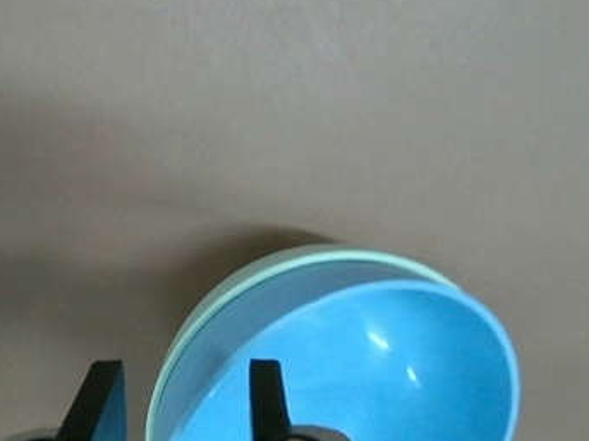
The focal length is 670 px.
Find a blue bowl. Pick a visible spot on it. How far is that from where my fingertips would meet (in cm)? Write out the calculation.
Where the fingertips would meet: at (186, 397), depth ≈ 16.4 cm
Blue bowl: at (397, 361), depth ≈ 25.4 cm
Ahead = object depth − fingertip depth = 25.4 − 16.4 = 9.0 cm
Right of the fingertips ≈ 7.5 cm
Down from the fingertips ≈ 2.0 cm
Distance = √(ahead² + right² + down²) = √(9.0² + 7.5² + 2.0²) = 11.9 cm
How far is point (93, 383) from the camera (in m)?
0.148
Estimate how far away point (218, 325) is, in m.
0.204
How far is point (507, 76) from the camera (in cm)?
26.9
